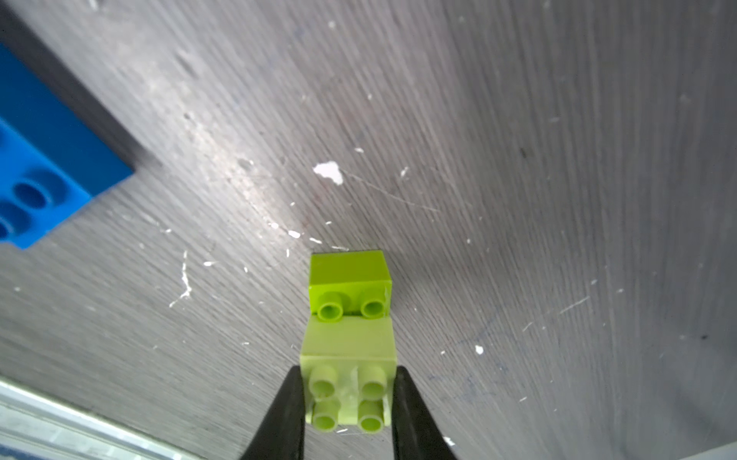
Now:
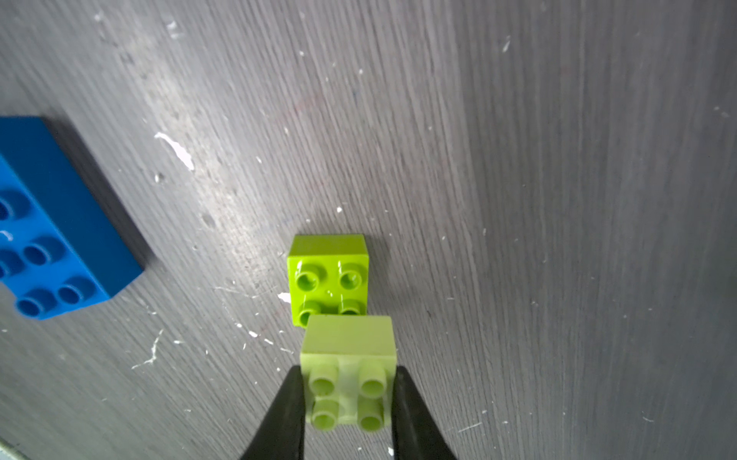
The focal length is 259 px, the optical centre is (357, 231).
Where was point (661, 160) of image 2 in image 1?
out of view
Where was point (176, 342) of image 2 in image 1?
[207, 264]
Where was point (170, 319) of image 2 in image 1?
[190, 234]
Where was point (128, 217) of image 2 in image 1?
[81, 87]
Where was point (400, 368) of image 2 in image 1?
on the gripper
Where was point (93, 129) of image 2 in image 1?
out of view
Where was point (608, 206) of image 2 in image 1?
out of view
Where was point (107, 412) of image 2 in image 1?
[163, 360]
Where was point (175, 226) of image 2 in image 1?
[148, 86]
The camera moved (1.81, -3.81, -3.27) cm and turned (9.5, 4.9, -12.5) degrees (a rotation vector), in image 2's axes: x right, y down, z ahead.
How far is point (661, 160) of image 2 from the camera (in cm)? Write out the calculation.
Same point in image 1: out of view, so can't triangulate
Depth ≈ 11.3 cm
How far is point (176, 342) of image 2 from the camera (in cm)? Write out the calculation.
Same point in image 1: (207, 264)
Lens distortion: small, but non-square pixels can throw off triangulation
Depth ≈ 13.2 cm
